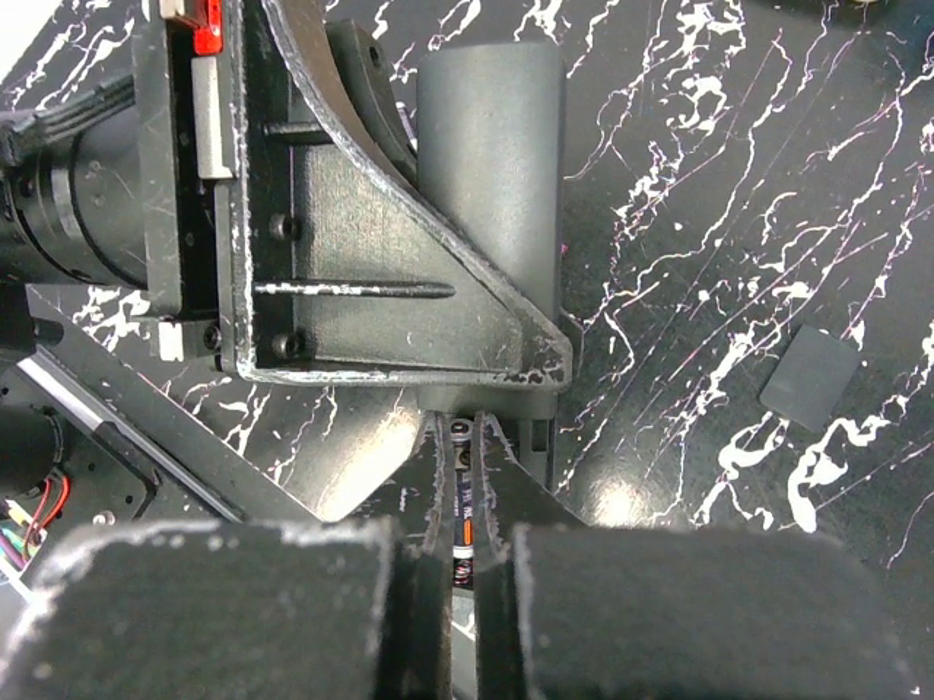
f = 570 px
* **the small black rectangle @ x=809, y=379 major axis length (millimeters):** 55
